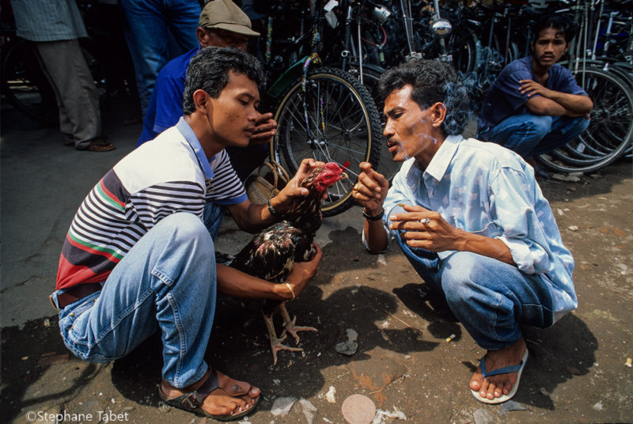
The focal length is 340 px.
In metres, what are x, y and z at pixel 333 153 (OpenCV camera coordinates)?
(0.21, -0.71, 4.16)

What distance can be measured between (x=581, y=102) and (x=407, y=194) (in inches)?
117

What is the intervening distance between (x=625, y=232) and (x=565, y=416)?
2532 millimetres

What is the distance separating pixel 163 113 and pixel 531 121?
3.72 metres

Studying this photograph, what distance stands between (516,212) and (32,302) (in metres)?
3.12

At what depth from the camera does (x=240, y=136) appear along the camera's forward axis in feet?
6.34

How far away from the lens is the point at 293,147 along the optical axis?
4.54m

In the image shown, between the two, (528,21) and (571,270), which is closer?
(571,270)

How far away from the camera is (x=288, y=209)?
2223 millimetres

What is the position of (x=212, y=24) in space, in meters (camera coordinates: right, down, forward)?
(-0.81, -1.47, 2.68)

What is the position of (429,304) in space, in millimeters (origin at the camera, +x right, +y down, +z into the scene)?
(825, 680, 2510)

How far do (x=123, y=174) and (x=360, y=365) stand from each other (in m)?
1.66

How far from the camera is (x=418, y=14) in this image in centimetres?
575

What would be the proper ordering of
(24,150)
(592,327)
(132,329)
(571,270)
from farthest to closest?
(24,150) → (592,327) → (571,270) → (132,329)

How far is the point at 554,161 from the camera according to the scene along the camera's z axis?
16.1ft

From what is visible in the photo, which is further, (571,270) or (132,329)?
(571,270)

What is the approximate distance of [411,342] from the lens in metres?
2.19

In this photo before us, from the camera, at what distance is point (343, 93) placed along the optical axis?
3.46 meters

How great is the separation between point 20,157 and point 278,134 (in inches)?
121

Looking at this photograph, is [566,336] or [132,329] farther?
[566,336]

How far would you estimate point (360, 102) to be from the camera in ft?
10.2

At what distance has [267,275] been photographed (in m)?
2.03

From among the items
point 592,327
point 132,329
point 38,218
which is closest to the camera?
point 132,329
